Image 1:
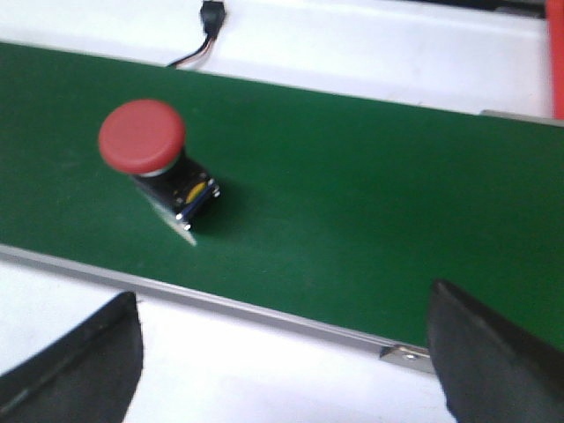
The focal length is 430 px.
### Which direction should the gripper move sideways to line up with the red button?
left

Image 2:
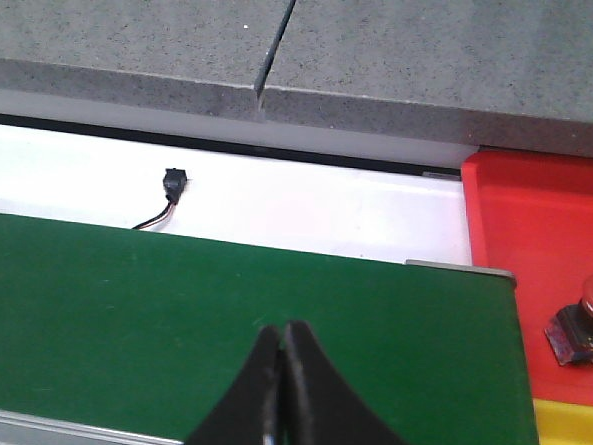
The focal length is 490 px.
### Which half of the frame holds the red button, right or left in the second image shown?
right

